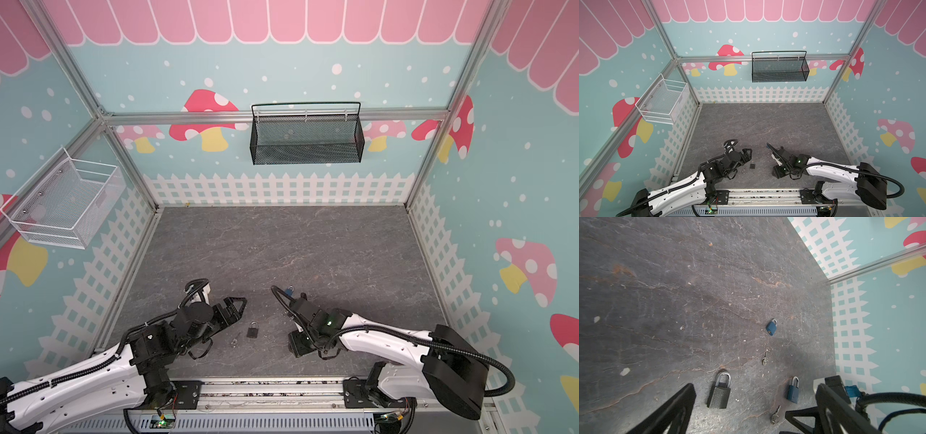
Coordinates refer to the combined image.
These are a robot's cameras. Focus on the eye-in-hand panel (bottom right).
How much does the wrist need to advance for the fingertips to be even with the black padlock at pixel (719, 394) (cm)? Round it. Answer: 6 centimeters
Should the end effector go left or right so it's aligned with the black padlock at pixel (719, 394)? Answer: left
